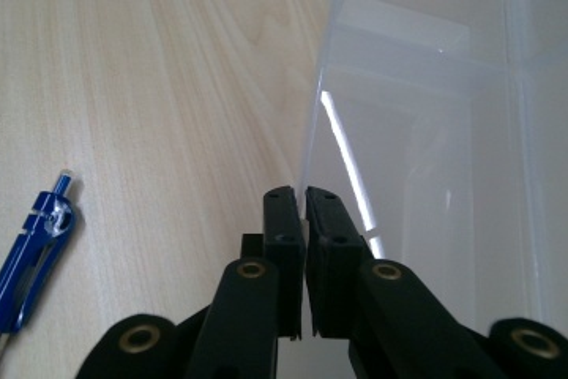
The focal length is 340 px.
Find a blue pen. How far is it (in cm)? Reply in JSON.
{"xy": [5, 311], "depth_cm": 11.8}
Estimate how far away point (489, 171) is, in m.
0.116
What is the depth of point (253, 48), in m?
0.183
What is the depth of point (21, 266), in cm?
12.2
